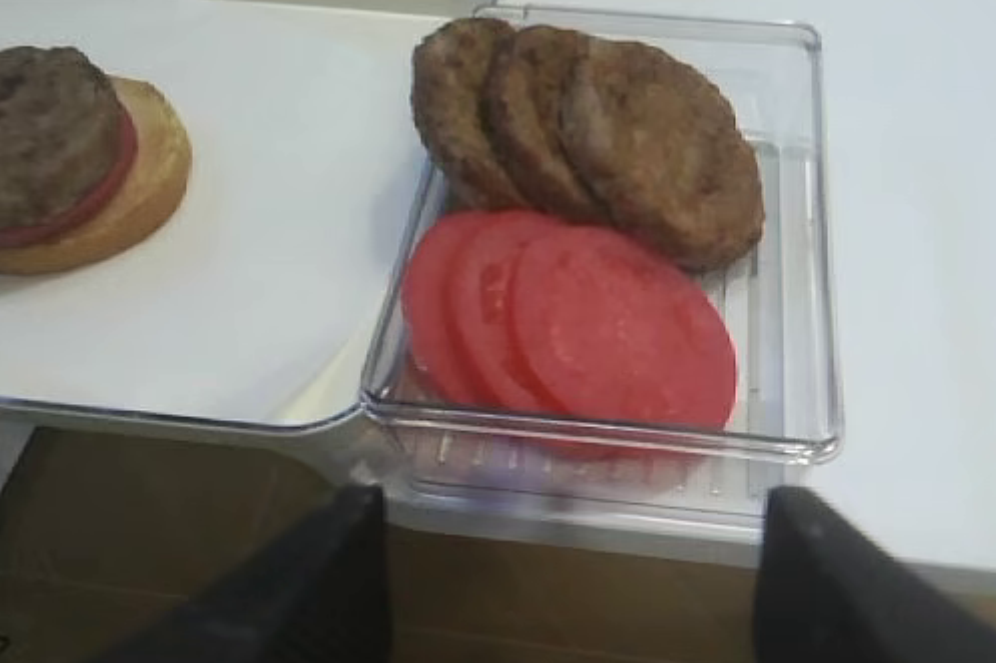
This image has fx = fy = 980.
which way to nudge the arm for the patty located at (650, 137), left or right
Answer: Confirmed: right.
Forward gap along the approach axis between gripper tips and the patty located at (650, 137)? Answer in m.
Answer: Still 0.235 meters.
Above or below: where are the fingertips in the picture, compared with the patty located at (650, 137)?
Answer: In the picture, the fingertips are below the patty located at (650, 137).
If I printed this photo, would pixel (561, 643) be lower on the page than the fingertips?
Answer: Yes.
